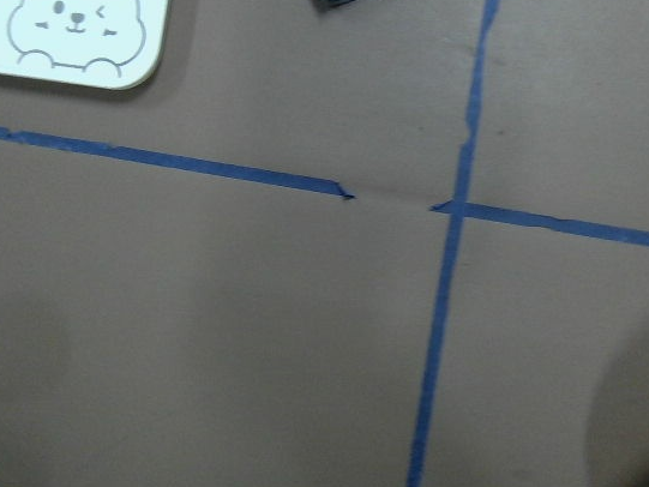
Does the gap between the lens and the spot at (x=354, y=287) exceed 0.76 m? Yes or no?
No.
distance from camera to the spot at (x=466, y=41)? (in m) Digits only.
0.390
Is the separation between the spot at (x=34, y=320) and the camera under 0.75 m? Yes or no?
Yes.
